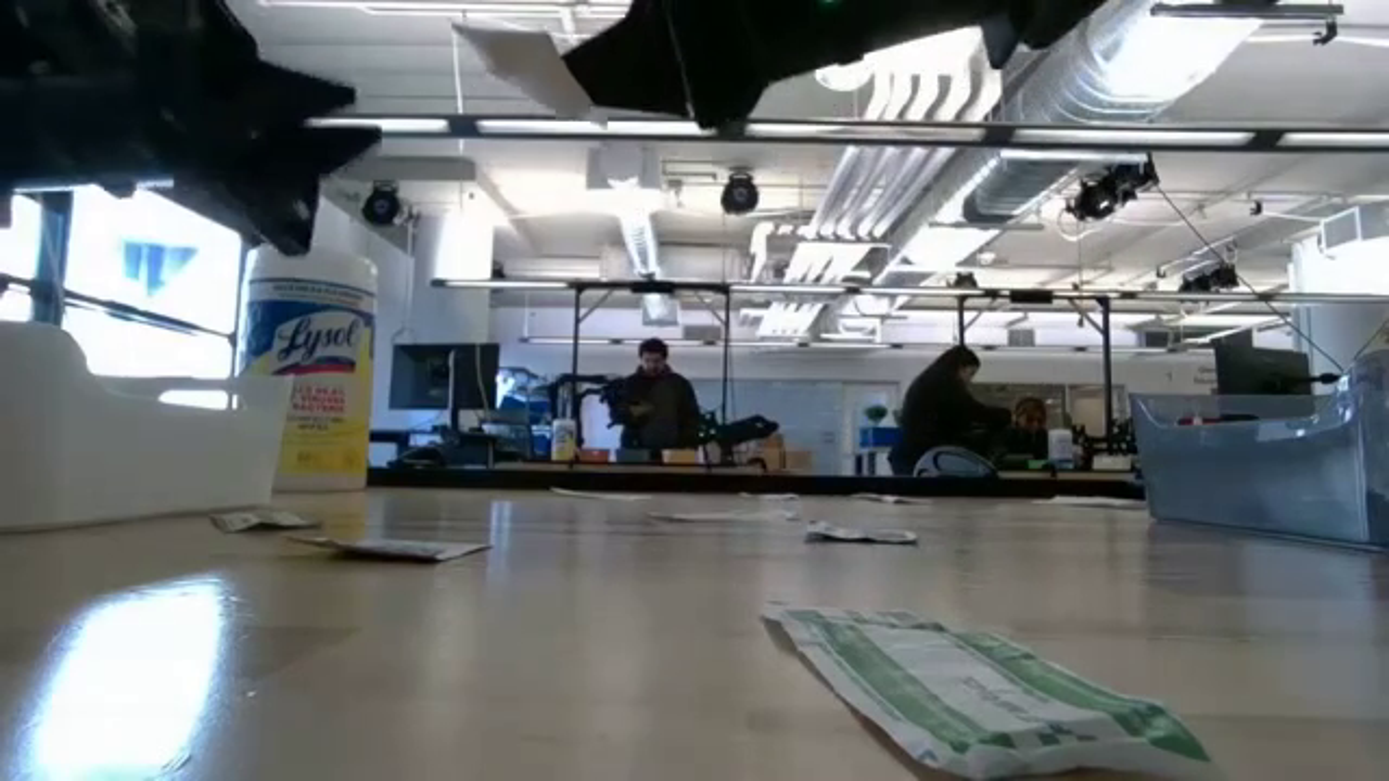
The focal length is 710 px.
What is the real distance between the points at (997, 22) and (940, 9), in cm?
2.5
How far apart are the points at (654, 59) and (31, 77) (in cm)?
30.7
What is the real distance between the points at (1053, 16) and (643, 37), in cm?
18.7
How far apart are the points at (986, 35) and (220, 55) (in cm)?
35.6
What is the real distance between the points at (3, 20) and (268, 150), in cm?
12.6
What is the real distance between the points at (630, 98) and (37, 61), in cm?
32.3
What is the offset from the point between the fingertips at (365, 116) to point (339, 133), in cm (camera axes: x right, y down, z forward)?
-2.1, 0.4, 1.5
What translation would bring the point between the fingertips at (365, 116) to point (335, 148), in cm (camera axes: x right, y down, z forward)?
-2.1, 1.3, 1.1
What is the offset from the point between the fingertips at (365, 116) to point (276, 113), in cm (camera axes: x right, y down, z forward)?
-3.1, 0.9, -2.6
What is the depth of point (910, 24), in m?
0.298
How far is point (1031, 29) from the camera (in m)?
0.332
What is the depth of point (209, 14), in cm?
38.0
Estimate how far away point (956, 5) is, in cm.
29.2
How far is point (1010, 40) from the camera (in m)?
0.292
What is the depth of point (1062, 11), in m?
0.319
